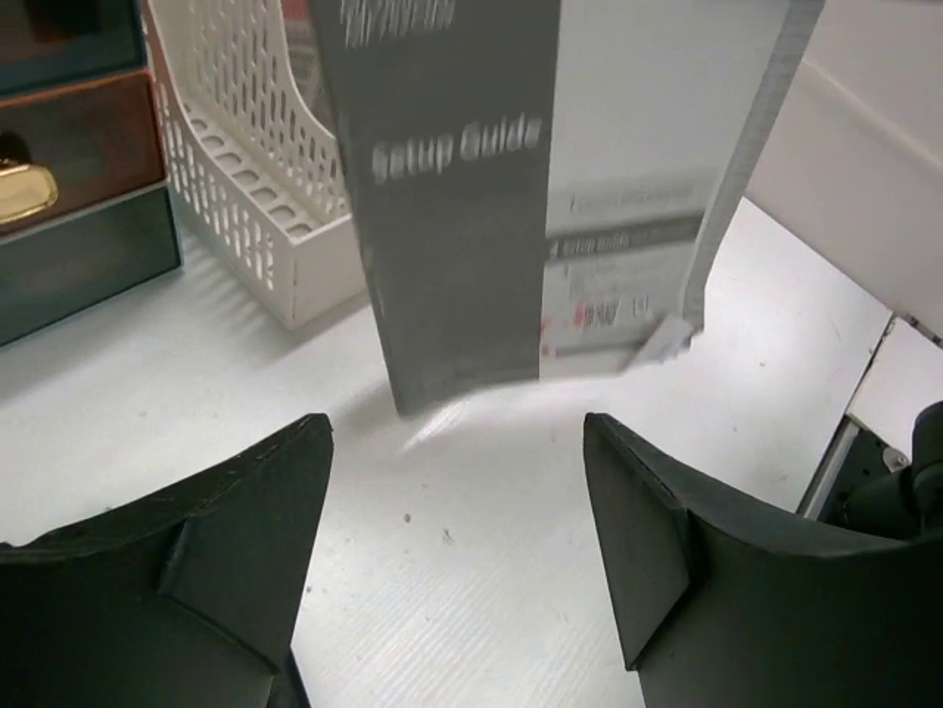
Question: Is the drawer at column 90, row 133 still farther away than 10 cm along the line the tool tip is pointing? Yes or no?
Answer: Yes.

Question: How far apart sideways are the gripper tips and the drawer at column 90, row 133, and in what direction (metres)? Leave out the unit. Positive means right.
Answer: -0.187

